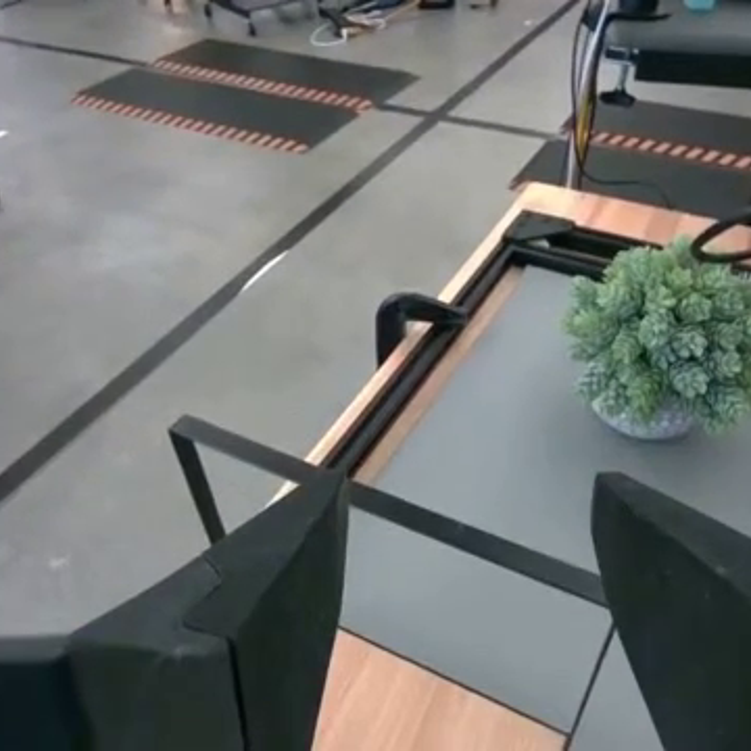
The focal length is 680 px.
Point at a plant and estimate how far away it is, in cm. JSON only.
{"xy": [674, 334], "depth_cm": 43.2}
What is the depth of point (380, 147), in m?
2.735
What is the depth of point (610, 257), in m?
0.705
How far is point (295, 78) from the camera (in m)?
3.298
